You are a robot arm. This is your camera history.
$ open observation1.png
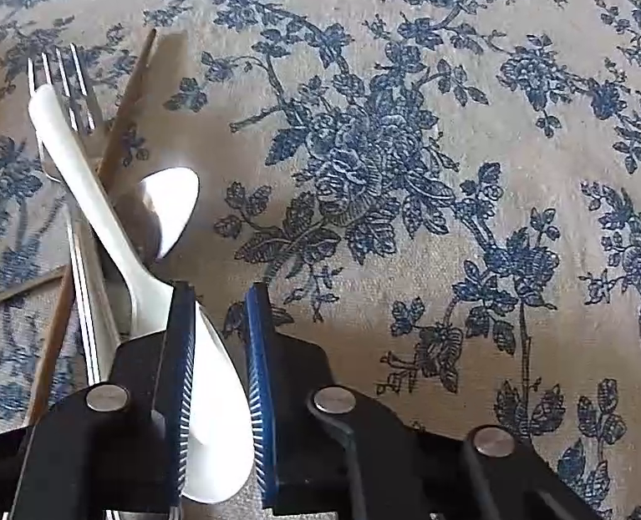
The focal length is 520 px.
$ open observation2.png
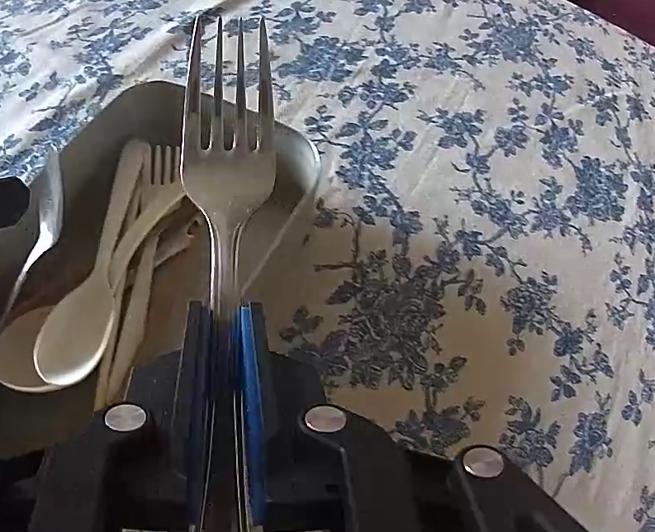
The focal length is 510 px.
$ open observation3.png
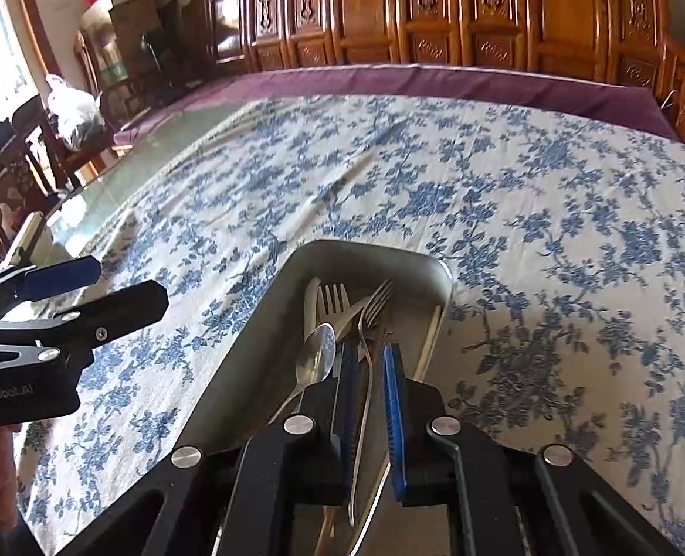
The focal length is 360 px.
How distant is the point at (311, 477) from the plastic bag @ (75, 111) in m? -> approx 2.031 m
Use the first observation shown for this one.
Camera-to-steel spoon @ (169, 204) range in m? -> Somewhere near 0.155 m.
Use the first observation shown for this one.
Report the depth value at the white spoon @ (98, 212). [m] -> Its depth is about 0.148 m.
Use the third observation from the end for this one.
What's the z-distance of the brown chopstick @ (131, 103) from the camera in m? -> Its depth is about 0.183 m.
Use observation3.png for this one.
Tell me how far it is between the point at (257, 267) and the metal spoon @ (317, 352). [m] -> Roughly 0.149 m in a straight line.
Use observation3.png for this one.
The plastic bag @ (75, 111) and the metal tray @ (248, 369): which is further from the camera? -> The plastic bag, I'd say.
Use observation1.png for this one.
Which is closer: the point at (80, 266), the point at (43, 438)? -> Should be the point at (43, 438).
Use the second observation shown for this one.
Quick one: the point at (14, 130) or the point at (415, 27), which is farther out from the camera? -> The point at (415, 27) is further away.
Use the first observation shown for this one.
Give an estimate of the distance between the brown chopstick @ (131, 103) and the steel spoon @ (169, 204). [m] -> Somewhere around 0.057 m.
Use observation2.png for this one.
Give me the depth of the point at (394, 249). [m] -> About 0.288 m.
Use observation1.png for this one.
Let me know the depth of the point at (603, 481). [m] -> Around 0.119 m.
